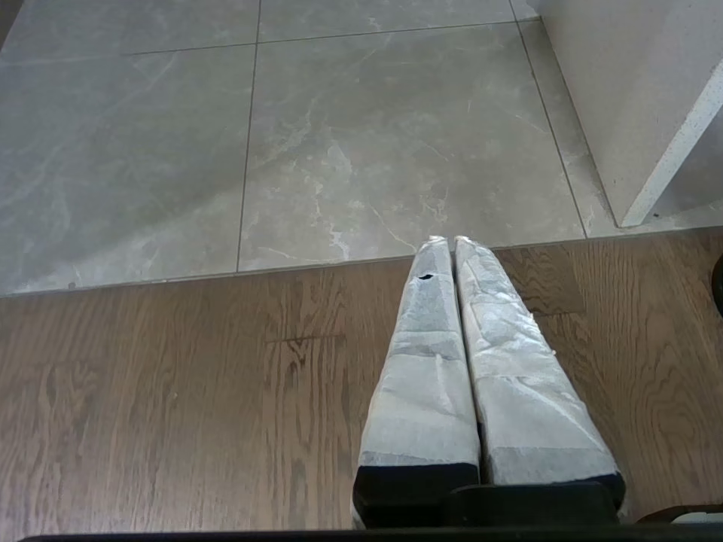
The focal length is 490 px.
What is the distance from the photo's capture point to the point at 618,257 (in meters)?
0.80

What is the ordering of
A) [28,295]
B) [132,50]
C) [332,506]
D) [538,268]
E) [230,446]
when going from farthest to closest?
[132,50], [28,295], [538,268], [230,446], [332,506]

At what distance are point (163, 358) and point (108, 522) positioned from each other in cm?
23.1

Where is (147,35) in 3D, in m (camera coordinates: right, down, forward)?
(-0.498, -0.553, 1.213)

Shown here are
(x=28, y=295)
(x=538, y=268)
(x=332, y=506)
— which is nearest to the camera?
(x=332, y=506)

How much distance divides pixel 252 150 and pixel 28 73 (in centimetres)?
59.4

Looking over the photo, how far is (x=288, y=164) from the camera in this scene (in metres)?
0.97

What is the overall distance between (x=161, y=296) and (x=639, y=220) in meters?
0.82

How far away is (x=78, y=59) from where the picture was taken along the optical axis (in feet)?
3.90

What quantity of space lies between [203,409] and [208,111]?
0.63 metres

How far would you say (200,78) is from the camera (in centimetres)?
112.0

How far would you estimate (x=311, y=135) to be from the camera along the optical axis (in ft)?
3.30

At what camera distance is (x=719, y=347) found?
0.71 meters

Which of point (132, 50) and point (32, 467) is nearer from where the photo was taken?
point (32, 467)

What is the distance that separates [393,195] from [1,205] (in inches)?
28.95

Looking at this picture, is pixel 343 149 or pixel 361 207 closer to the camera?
pixel 361 207

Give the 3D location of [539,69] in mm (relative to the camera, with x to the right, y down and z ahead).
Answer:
(387, -437, 1043)

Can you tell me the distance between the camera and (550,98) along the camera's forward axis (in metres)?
1.00

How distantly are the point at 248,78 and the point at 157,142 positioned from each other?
0.24 meters

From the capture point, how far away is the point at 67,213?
961 millimetres

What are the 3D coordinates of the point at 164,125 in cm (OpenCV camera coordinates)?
(-40.0, -29.8, 105.5)

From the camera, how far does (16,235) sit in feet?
3.10

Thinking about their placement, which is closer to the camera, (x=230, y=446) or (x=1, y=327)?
(x=230, y=446)
